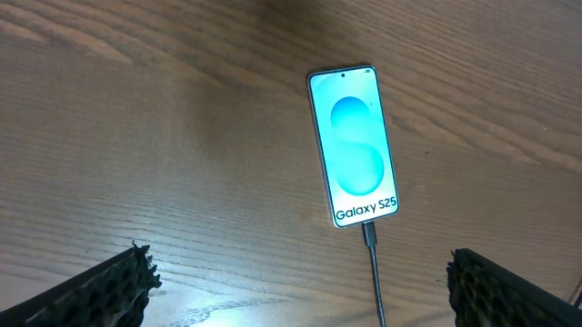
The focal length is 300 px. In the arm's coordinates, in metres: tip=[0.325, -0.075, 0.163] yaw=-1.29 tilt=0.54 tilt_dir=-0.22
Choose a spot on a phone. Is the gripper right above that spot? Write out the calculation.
Phone: at (342, 87)
Spot straight below the gripper: (238, 203)
Gap right in the picture ≈ 0.091 m
Gap up in the picture ≈ 0.107 m
Picture right, in the arm's axes = (cos(yaw), sin(yaw)) = (cos(-1.29), sin(-1.29)) = (0.277, -0.961)
Picture up, in the arm's axes = (-sin(yaw), cos(yaw)) = (0.961, 0.277)
Move = gap right × picture right + gap up × picture up = 0.091 × (0.277, -0.961) + 0.107 × (0.961, 0.277) = (0.128, -0.058) m
New position = tip + move = (0.325, -0.075) + (0.128, -0.058) = (0.453, -0.133) m
Distance to move = √(0.128² + (-0.058)²) = 0.141 m
Lined up (within 0.02 m)? 0.141 ≥ 0.02, so no
